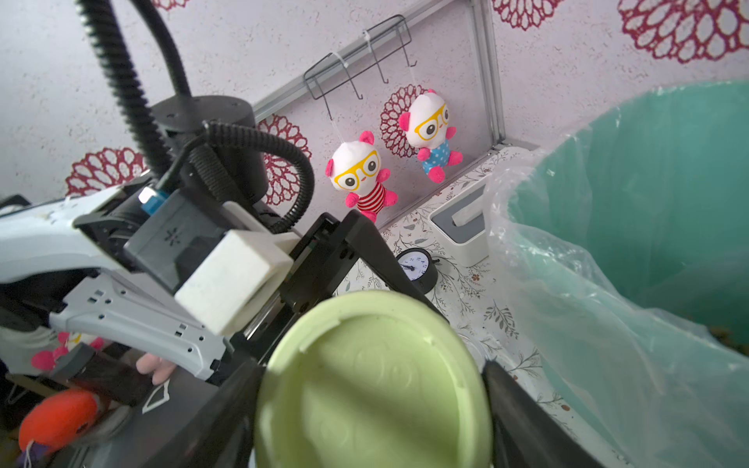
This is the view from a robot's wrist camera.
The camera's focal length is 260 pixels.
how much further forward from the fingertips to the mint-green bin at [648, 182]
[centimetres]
18.8 centimetres
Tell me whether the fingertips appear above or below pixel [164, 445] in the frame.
Above
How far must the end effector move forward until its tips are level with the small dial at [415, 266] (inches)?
14.6 inches
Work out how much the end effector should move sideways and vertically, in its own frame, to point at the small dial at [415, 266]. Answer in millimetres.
Right: 83 millimetres, then down: 205 millimetres
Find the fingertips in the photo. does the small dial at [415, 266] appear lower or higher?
Higher
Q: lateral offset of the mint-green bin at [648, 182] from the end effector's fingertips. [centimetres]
Right: 27.0 centimetres
